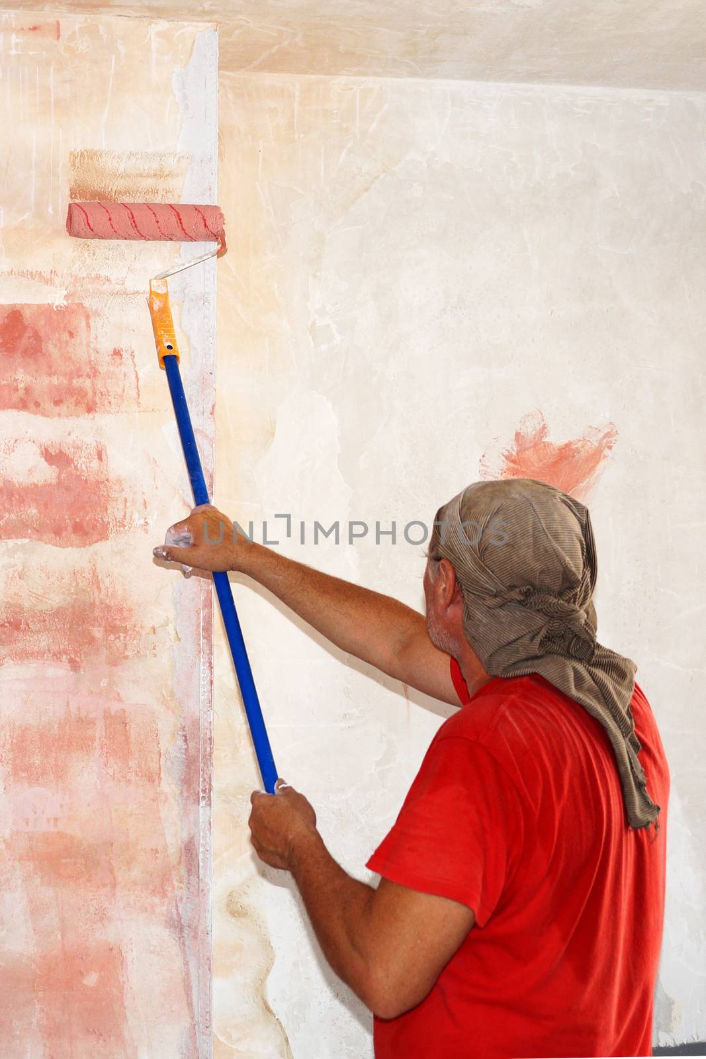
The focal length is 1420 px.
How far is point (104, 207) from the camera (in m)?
2.237
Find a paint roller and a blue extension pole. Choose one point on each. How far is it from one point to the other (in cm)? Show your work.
Paint roller: at (169, 359), depth ≈ 220.2 cm
Blue extension pole: at (221, 585), depth ≈ 212.1 cm
Gap across the image ≈ 35.9 cm
Depth gap = 220.2 - 212.1 = 8.1 cm
Total distance = √(gap across the image² + depth gap²) = √(35.9² + 8.1²) = 36.8 cm
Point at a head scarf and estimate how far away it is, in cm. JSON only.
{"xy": [541, 606], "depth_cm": 169.7}
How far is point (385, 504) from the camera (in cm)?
272.2
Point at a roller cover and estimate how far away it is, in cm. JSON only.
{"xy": [145, 222], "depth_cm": 224.3}
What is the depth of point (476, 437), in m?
2.755
